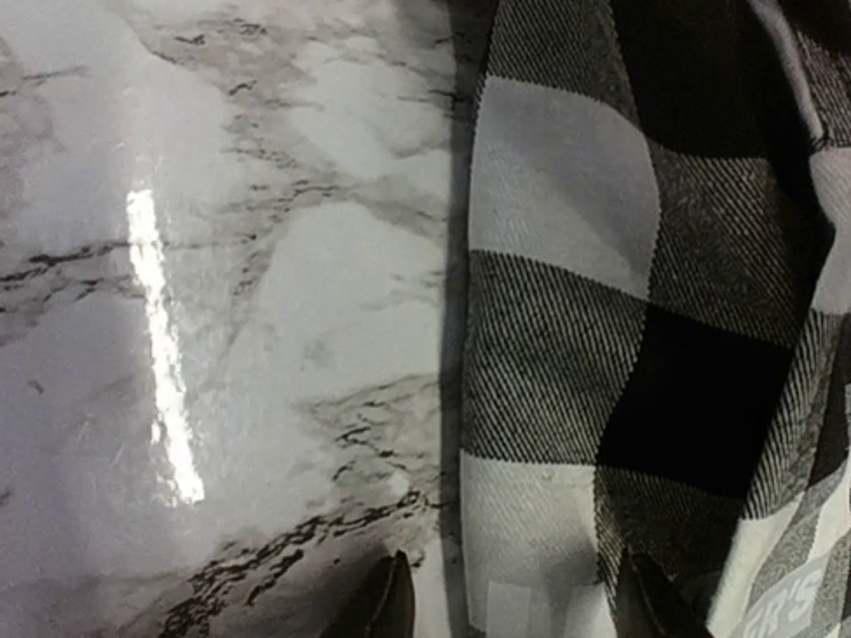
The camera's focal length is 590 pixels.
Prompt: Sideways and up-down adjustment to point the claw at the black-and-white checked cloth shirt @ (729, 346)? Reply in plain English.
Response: I'd say 37 mm right and 36 mm up.

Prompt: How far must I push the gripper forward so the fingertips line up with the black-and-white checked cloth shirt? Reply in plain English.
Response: Still 21 mm.

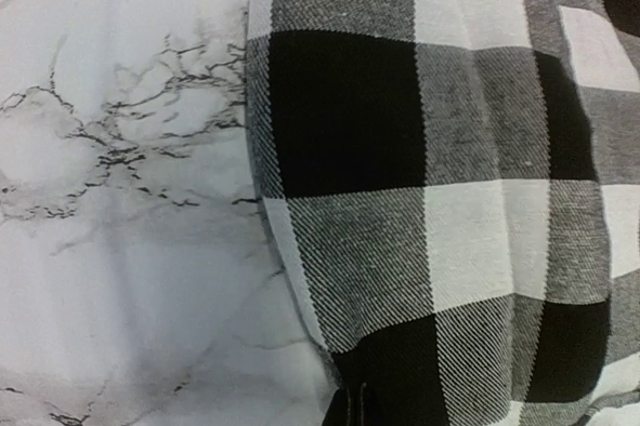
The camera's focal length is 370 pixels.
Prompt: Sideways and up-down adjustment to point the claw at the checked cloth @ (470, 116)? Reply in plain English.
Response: I'd say 33 mm right and 71 mm up.

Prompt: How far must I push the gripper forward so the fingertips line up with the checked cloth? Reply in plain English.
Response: Still 41 mm.

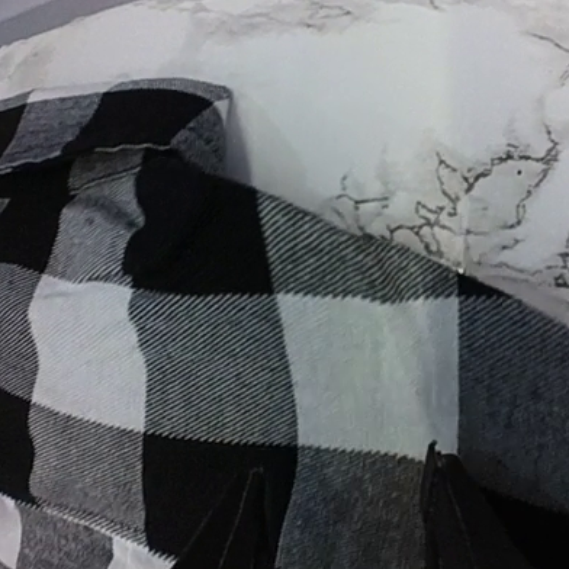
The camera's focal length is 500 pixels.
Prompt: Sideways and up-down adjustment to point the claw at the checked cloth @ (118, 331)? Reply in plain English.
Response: I'd say 54 mm left and 14 mm up.

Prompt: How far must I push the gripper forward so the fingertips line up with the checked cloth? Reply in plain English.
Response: Still 34 mm.

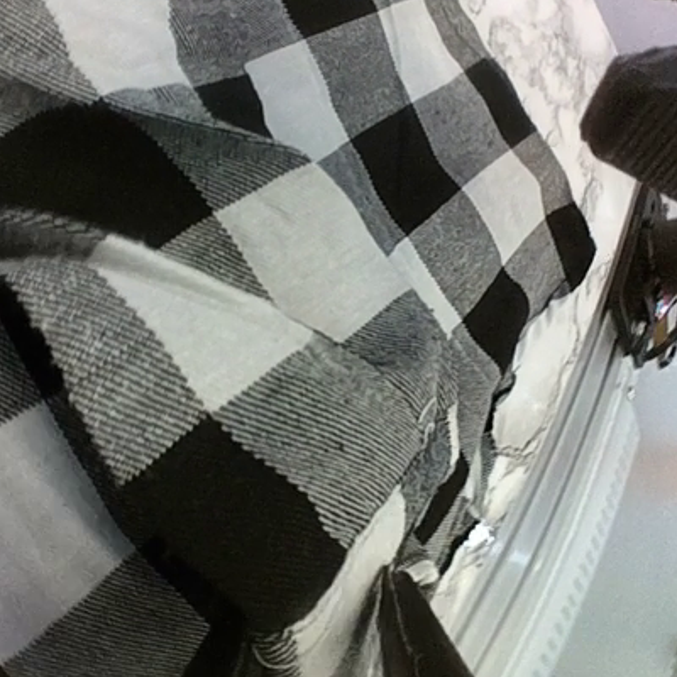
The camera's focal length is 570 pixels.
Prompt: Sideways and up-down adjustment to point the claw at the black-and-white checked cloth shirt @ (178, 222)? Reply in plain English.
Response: I'd say 30 mm left and 54 mm up.

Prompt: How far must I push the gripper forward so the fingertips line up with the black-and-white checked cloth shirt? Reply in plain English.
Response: Still 47 mm.

